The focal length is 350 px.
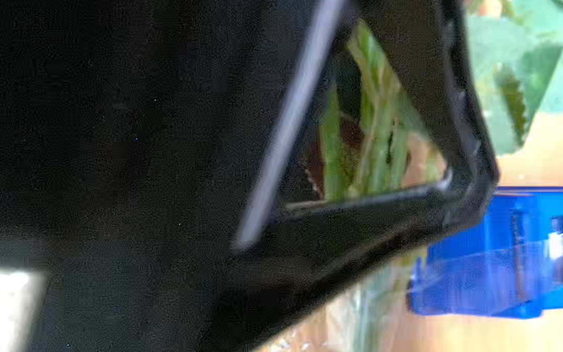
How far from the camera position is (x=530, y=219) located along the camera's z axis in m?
0.13

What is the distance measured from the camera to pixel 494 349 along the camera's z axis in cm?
18.5

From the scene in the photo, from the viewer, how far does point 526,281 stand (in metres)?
0.12

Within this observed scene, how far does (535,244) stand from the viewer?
0.13 metres

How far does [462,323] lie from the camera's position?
180mm

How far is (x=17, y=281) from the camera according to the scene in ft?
0.42

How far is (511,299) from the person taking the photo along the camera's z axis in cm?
12.4
